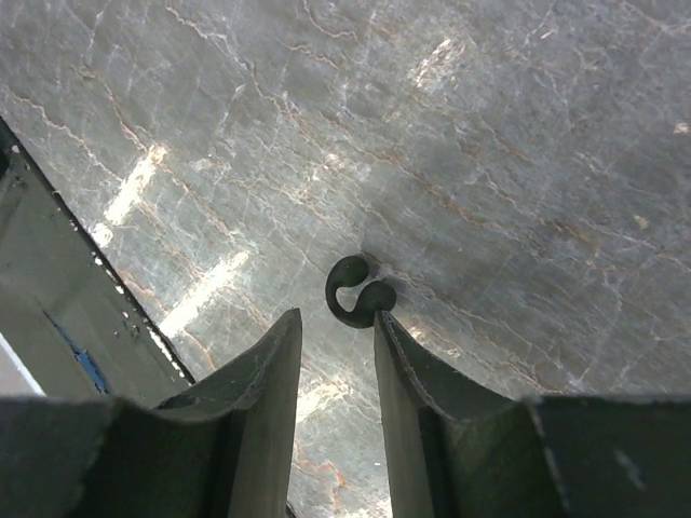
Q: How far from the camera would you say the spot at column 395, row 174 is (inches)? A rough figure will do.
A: about 6 in
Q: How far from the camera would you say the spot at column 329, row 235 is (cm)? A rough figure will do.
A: about 16 cm
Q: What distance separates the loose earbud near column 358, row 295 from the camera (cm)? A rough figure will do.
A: about 16 cm
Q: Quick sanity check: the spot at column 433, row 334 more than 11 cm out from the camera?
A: yes
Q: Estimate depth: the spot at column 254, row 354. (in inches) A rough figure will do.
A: about 4 in
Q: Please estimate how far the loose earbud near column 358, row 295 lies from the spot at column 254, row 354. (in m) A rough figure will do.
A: about 0.07 m
